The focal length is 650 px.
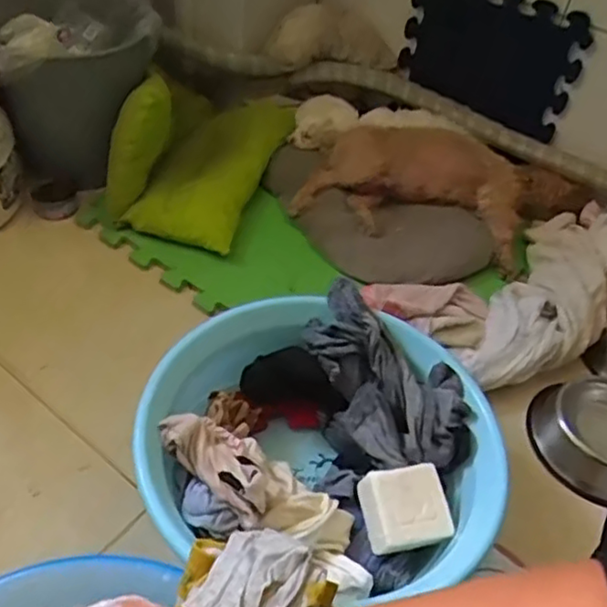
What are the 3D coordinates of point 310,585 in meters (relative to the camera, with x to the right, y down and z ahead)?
(0.005, 0.206, 0.485)

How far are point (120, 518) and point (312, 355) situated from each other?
264 mm

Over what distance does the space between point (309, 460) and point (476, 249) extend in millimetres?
469

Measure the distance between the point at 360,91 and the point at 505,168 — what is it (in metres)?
0.313

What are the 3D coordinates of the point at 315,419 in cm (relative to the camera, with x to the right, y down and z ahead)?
(1.3, 13.4, 76.2)

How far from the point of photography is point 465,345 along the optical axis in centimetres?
85.8

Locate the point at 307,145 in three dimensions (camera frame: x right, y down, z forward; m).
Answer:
(0.006, -0.266, 1.088)

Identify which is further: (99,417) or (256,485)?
(99,417)

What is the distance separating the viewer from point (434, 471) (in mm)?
652

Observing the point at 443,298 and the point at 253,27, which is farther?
the point at 253,27

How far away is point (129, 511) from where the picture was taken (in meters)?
0.684

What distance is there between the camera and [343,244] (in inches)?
39.53

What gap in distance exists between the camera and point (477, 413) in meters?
0.672

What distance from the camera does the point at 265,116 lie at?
120.8 cm

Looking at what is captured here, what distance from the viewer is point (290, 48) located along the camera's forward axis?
1.139 metres

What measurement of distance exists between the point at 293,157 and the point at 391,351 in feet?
1.647

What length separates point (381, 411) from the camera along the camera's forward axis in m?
0.694

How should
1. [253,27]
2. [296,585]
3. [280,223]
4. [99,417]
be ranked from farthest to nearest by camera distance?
[253,27], [280,223], [99,417], [296,585]

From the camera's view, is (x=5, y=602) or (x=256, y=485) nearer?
(x=5, y=602)

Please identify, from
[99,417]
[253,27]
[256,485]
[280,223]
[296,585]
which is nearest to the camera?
[296,585]

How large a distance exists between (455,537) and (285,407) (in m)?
0.243

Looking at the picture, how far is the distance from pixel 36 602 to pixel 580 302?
0.754 m

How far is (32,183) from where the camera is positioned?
1028 mm
